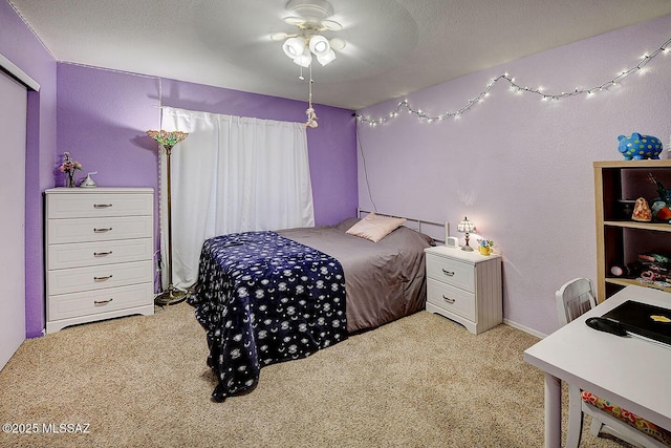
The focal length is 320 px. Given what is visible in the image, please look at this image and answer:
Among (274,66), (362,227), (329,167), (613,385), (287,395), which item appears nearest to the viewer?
(613,385)

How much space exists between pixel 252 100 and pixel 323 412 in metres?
3.44

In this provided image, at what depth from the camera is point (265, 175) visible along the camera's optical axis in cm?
398

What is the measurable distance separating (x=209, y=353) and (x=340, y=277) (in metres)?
1.14

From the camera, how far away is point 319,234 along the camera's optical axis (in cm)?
380

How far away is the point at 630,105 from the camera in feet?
6.93

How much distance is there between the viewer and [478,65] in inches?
113

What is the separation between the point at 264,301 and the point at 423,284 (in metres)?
1.62

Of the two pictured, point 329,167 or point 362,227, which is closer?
point 362,227

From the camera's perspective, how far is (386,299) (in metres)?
2.85

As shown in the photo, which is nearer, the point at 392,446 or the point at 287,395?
the point at 392,446

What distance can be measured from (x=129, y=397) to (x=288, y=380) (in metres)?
0.94

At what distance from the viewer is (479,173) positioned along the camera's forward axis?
119 inches

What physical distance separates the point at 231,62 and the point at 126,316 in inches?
101

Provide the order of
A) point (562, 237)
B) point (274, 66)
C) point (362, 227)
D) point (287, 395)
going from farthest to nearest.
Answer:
point (362, 227)
point (274, 66)
point (562, 237)
point (287, 395)

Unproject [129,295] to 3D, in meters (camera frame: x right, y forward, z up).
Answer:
(-1.92, 2.97, -0.66)

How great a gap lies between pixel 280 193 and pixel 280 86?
4.14 ft

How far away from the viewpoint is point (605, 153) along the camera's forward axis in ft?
7.30

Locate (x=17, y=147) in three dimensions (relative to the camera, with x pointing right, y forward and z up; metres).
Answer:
(-2.32, 2.33, 0.56)

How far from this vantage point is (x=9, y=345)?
7.37 feet

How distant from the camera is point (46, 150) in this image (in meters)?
2.73

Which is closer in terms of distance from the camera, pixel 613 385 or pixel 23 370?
pixel 613 385

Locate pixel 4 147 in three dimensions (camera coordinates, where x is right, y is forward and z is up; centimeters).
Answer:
(-222, 214, 51)
